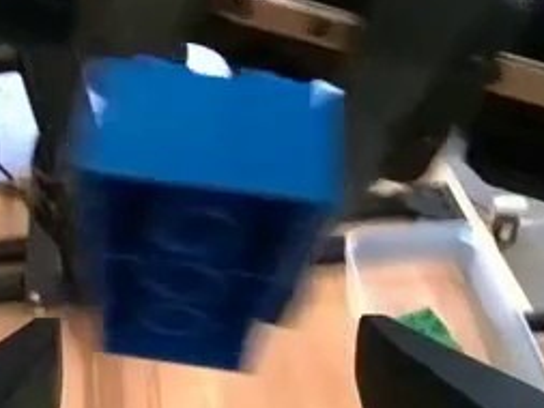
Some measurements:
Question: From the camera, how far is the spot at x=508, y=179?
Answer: 204 mm.

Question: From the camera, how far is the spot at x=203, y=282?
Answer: 112 mm.

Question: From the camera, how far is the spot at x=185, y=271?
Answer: 109 mm.

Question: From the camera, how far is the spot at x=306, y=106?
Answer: 99 mm.

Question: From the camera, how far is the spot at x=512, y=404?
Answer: 79 mm.

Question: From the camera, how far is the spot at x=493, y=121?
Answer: 203 mm.

